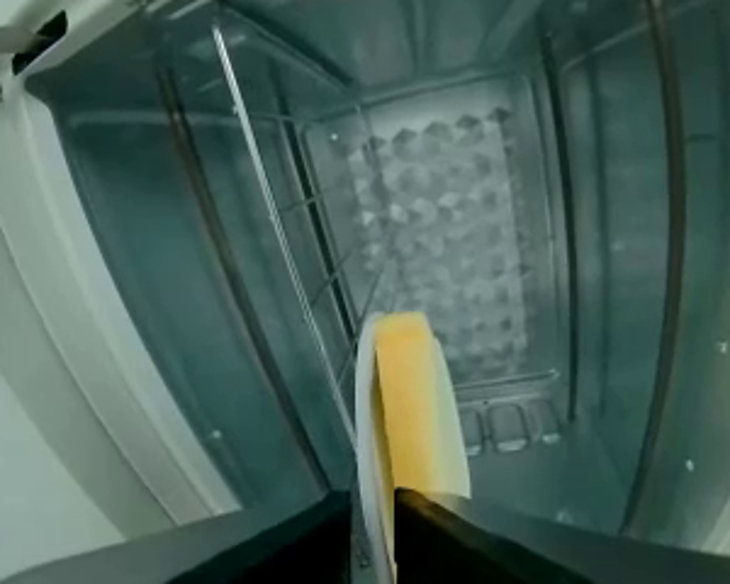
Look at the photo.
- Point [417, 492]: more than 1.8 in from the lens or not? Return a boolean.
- true
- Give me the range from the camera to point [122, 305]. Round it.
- 4 in
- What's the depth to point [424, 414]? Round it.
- 4 in
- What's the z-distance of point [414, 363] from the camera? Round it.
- 4 in
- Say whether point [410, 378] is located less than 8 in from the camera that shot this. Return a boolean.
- true
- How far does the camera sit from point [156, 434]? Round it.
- 5 in
